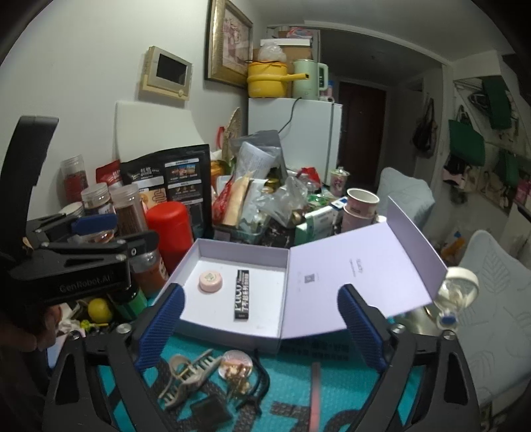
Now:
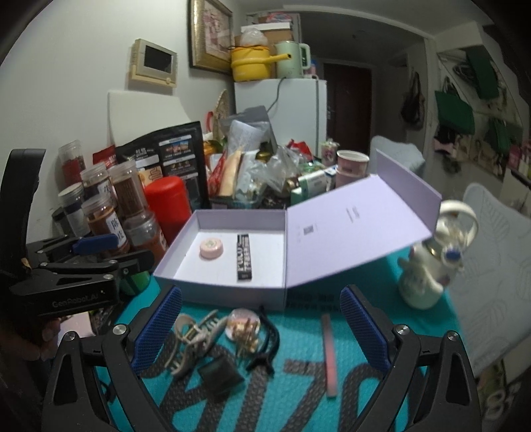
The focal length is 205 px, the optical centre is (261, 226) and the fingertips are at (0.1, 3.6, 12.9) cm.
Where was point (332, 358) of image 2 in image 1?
[316, 405]
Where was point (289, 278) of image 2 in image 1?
[285, 328]
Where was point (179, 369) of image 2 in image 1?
[173, 401]
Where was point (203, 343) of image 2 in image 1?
[196, 382]
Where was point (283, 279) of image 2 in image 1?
[279, 324]
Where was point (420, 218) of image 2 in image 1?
[423, 281]
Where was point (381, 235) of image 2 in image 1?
[382, 296]
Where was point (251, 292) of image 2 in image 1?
[247, 338]
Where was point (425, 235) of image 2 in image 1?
[425, 301]
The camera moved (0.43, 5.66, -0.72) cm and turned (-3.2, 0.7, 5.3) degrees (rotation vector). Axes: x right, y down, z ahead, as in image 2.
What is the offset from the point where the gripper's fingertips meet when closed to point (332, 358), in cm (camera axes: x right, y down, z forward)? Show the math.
Same point in image 1: (316, 405)
Lens distortion: too large to triangulate
Estimated depth: about 22.0 cm
Right of the camera: about 9.4 cm
Down from the camera: about 17.6 cm
From the fingertips = (right, down, depth) - fingertips = (9.4, 17.6, 22.0) - (0.1, 3.6, 12.9) = (9.3, 14.0, 9.1) cm
Would the fingertips close on that exact spot? no
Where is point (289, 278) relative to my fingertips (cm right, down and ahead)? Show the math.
Same point in image 1: (285, 328)
Lens distortion: too large to triangulate
Estimated depth: about 28.5 cm
Right of the camera: about 4.1 cm
Down from the camera: about 7.5 cm
From the fingertips = (right, down, depth) - fingertips = (4.1, 7.5, 28.5) - (0.1, 3.6, 12.9) = (4.0, 3.9, 15.6) cm
Would the fingertips close on that exact spot? no
